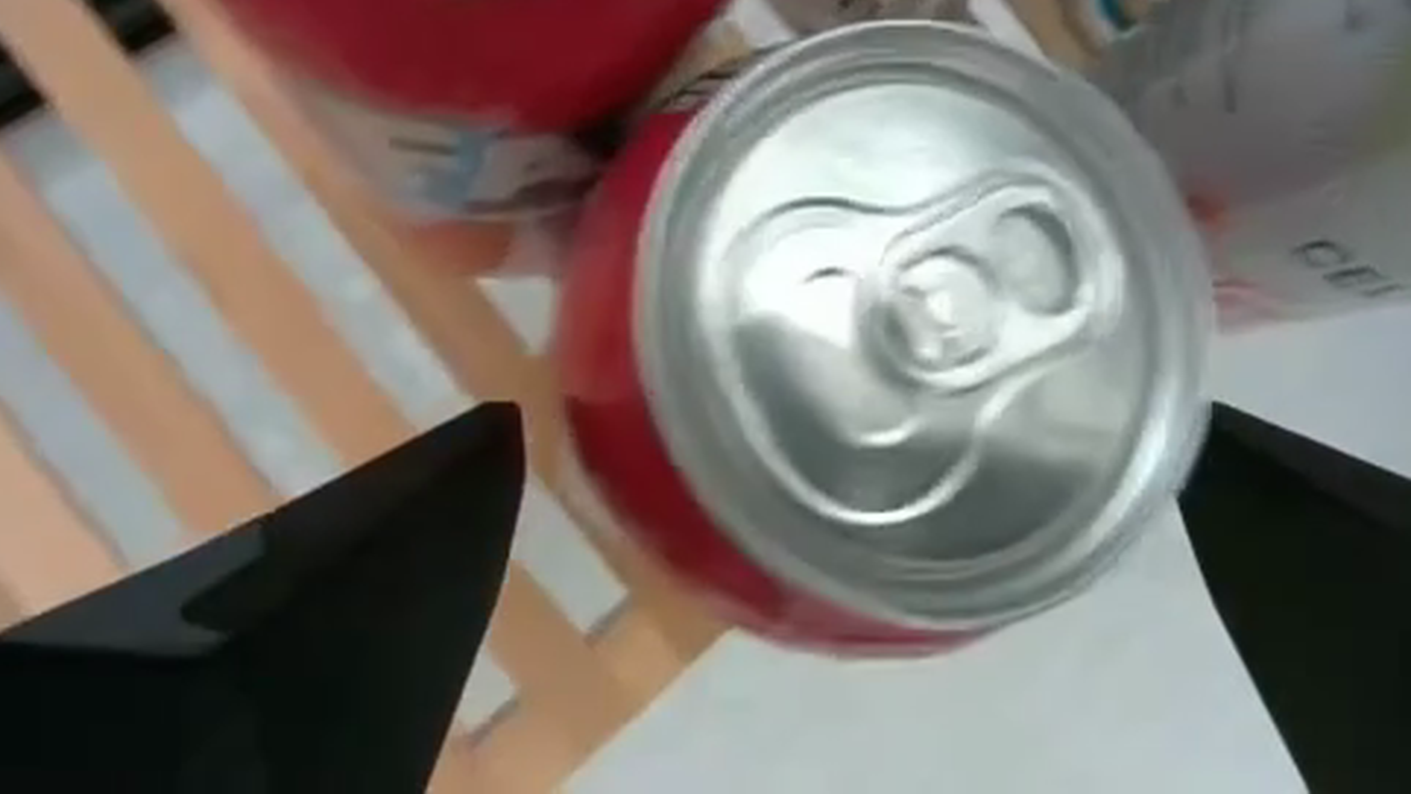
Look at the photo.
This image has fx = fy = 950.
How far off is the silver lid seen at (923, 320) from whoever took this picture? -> 77 mm
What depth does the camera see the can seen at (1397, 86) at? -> 103 mm
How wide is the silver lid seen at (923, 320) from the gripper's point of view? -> 50 mm
